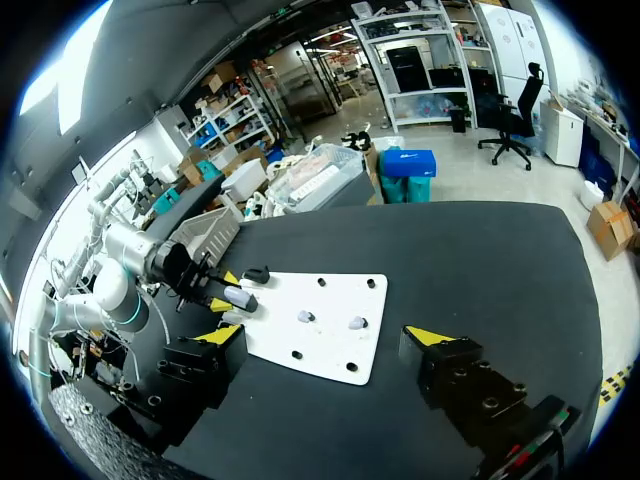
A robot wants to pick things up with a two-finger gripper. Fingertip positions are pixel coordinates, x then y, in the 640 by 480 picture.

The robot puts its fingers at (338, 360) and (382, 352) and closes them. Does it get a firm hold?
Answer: No

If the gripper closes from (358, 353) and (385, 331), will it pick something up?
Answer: No

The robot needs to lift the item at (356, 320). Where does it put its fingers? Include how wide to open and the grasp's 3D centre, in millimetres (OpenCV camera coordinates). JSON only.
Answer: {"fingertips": [[347, 338], [374, 318]], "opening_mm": 43, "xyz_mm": [47, 98, 254]}

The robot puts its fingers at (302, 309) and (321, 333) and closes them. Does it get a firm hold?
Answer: Yes

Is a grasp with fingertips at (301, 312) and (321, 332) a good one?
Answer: Yes

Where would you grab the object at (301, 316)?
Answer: [[297, 324], [322, 316]]

